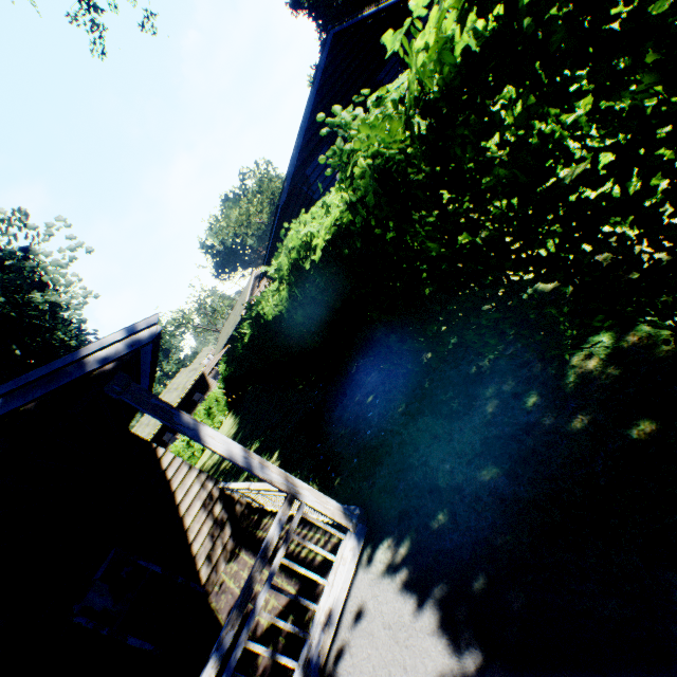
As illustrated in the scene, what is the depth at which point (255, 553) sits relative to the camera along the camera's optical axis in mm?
6711

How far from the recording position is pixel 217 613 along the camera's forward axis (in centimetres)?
652

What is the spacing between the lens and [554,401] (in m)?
3.29

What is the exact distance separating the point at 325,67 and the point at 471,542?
15508 mm

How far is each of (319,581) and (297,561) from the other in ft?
4.55

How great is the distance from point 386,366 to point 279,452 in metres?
5.44

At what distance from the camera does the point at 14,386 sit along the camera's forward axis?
2.79 meters

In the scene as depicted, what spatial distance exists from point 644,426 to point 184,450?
1146 inches

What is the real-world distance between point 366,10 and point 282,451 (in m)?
15.8

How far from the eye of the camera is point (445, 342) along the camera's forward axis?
5.12 meters

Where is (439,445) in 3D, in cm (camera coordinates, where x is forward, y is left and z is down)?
(429, -128, 136)

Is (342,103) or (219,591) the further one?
(342,103)

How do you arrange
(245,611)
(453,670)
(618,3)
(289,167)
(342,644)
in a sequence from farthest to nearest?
1. (289,167)
2. (245,611)
3. (342,644)
4. (453,670)
5. (618,3)

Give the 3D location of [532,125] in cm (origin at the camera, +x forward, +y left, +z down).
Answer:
(288, -165, -182)

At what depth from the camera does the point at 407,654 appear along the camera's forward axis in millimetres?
2982

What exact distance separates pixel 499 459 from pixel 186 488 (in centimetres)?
721

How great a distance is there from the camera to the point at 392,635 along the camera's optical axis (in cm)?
322

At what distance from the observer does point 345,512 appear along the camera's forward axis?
4383mm

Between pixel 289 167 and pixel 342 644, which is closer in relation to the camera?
pixel 342 644

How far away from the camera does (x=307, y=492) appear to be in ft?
13.9

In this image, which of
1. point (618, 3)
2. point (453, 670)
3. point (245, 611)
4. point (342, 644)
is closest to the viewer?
point (618, 3)

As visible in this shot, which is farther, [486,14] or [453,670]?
[453,670]

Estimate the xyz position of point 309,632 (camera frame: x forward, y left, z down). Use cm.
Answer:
(384, 33, 333)
